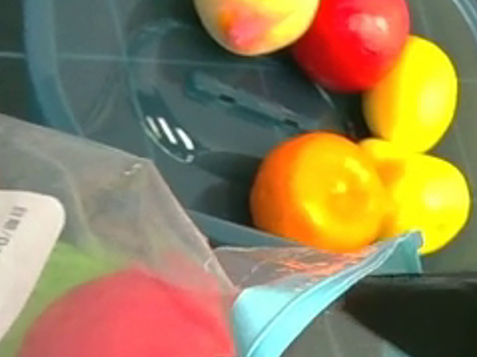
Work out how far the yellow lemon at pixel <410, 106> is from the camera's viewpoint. 0.544 m
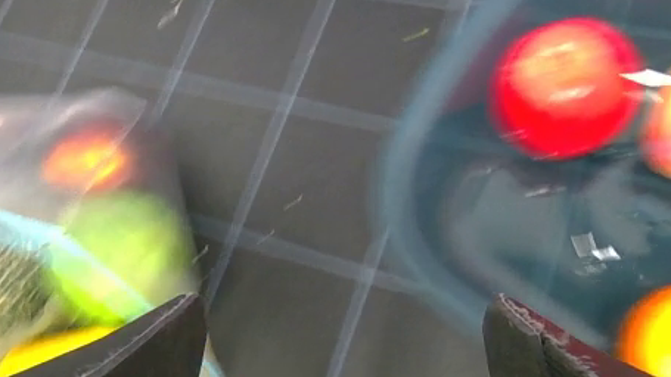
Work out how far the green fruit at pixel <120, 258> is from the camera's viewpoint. 0.317 m
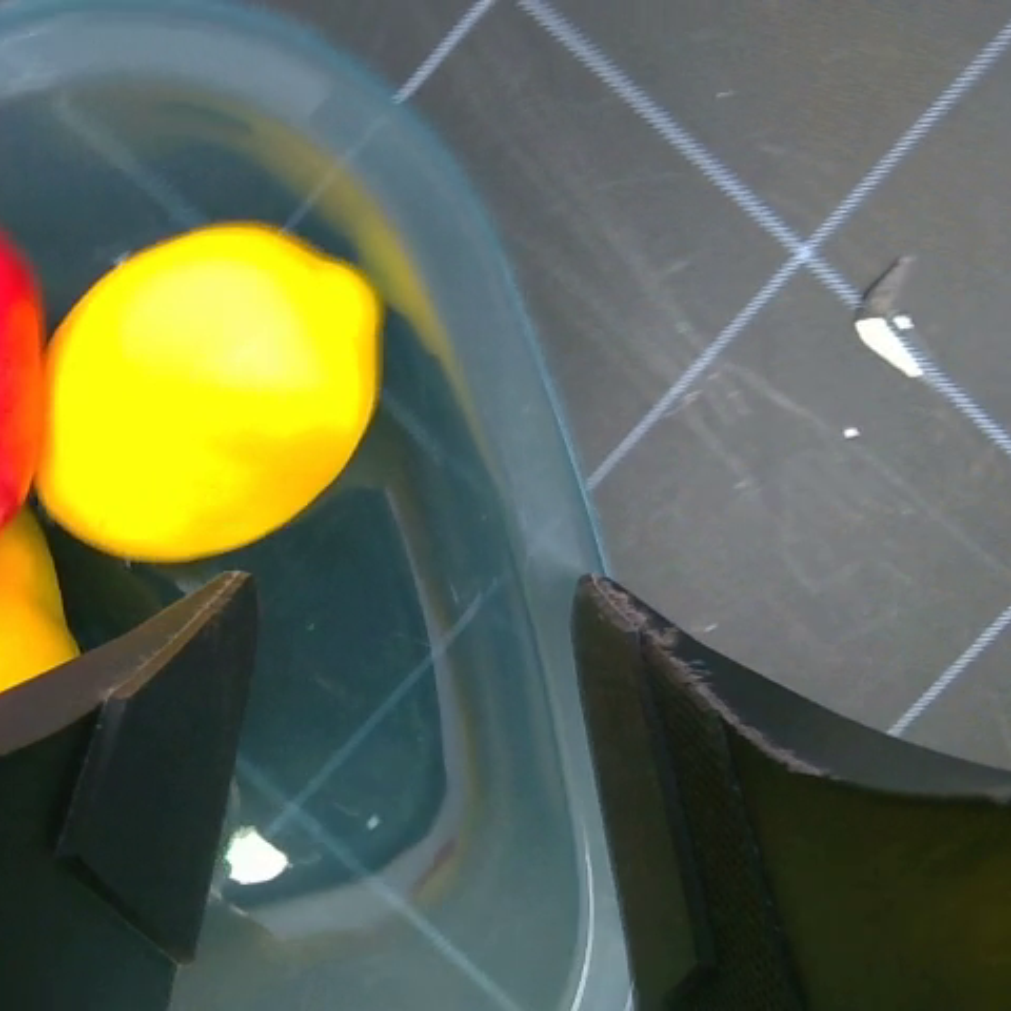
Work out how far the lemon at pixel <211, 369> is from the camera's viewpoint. 0.165 m
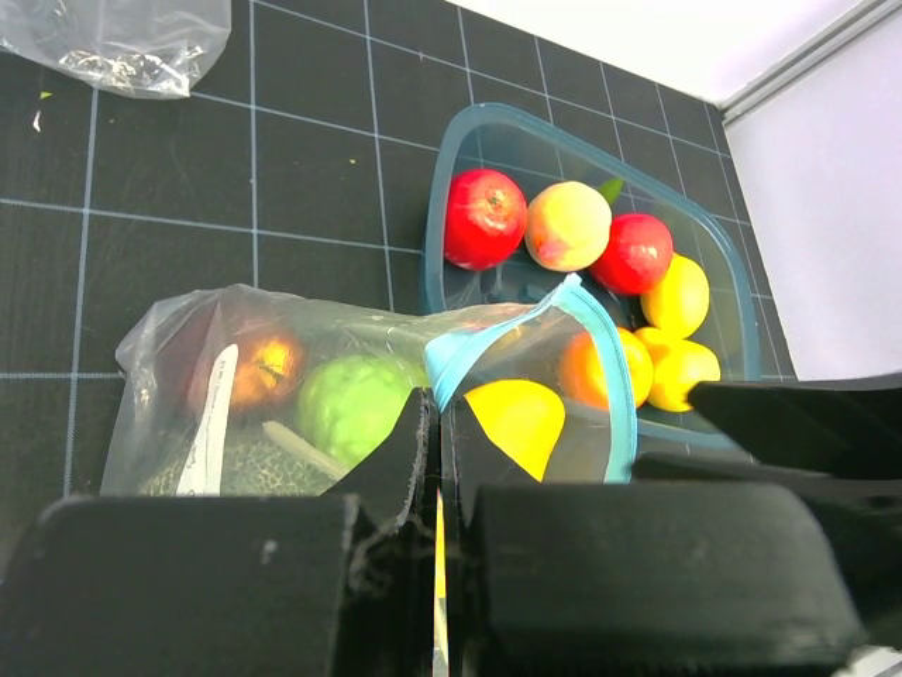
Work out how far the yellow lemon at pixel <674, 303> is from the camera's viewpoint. 0.547 m
